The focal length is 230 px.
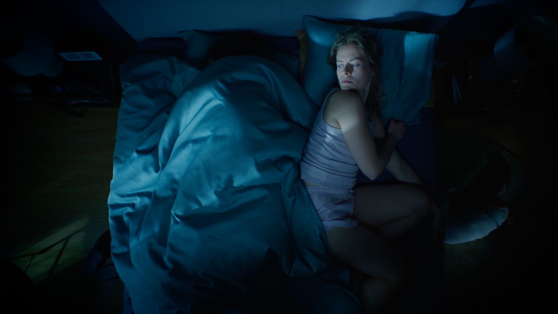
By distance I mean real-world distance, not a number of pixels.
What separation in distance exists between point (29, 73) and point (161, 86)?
0.73m

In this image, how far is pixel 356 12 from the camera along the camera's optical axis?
1.33 metres

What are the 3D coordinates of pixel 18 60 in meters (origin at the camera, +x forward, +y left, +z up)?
(1.21, 1.38, 0.51)

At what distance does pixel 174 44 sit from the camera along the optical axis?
157cm

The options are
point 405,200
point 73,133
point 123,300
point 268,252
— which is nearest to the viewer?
point 268,252

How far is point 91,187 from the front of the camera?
1.72 metres

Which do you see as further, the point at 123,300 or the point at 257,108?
the point at 123,300

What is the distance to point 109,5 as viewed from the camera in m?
1.32

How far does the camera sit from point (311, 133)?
1.17m

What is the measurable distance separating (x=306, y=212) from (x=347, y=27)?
0.99 meters

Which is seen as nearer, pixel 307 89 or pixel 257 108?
pixel 257 108

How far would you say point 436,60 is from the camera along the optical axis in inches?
62.3

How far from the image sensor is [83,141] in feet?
6.01

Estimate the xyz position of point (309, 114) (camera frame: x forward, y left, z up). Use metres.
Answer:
(1.26, -0.17, 0.23)

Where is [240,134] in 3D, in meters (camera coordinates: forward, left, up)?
(1.00, 0.17, 0.10)

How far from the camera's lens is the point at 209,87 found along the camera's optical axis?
3.44ft

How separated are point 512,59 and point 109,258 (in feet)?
8.62

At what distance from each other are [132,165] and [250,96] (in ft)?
2.19

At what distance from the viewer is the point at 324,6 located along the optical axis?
51.9 inches

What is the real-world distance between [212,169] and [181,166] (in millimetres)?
149

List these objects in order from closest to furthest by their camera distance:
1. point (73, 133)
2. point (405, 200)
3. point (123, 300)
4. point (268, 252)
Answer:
point (268, 252) → point (405, 200) → point (123, 300) → point (73, 133)

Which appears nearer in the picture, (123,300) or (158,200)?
(158,200)

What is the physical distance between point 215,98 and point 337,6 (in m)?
0.90
